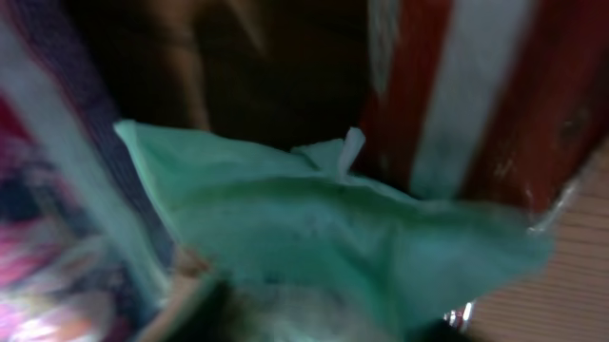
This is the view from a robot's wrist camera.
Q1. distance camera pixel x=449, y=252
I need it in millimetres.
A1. 75 millimetres

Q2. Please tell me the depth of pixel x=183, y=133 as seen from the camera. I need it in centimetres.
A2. 7.6 centimetres

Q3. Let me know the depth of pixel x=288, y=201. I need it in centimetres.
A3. 7.5 centimetres

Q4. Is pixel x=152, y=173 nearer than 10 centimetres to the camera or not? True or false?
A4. true

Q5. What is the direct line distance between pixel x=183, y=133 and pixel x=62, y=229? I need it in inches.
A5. 1.3 inches

